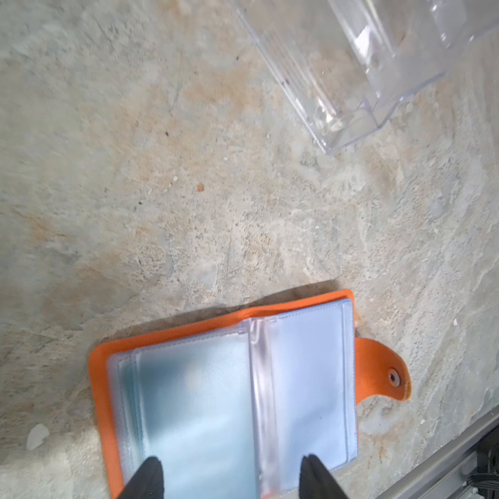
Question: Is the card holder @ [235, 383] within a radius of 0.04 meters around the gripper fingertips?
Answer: No.

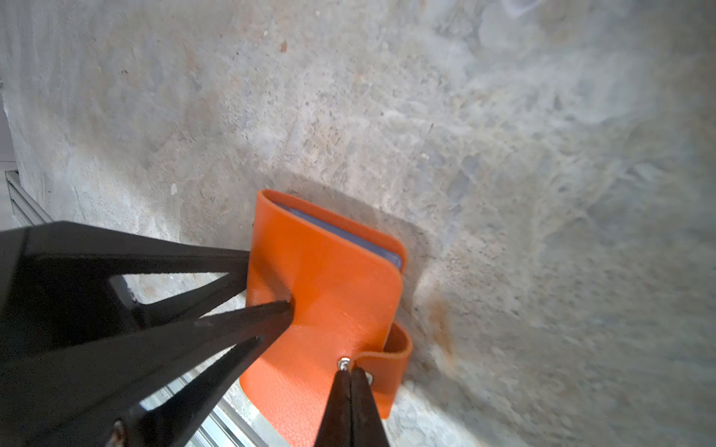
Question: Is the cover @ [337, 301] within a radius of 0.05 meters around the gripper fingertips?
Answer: Yes.

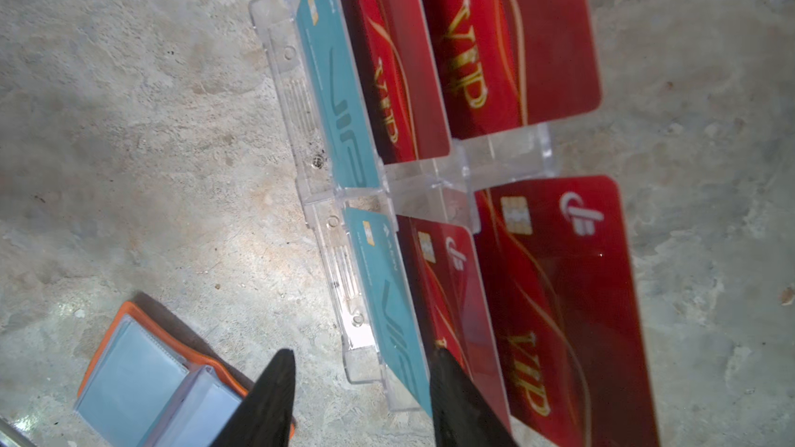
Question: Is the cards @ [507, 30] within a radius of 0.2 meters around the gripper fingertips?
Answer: Yes.

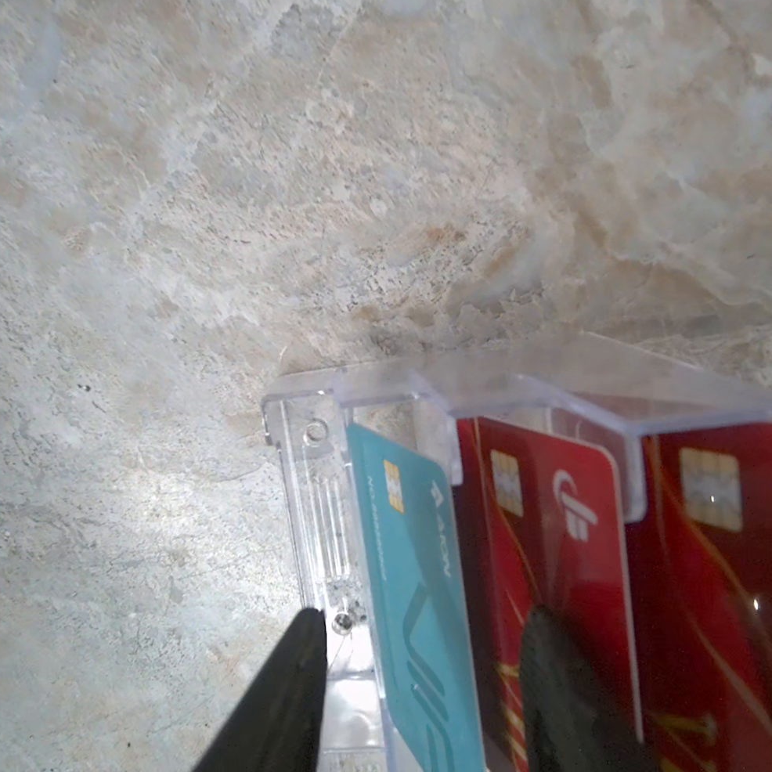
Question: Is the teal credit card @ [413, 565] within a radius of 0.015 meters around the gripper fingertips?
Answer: No.

